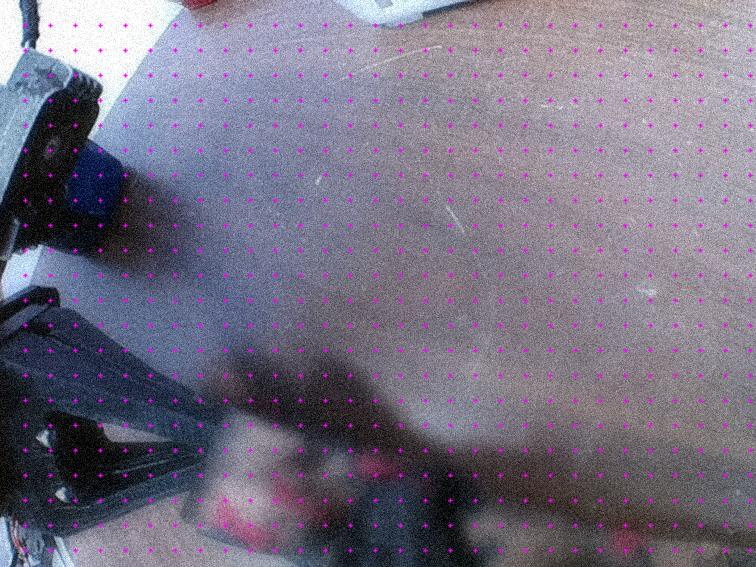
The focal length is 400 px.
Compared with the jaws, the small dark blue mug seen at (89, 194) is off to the left.
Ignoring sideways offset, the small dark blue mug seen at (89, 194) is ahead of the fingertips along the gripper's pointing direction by 16 centimetres.
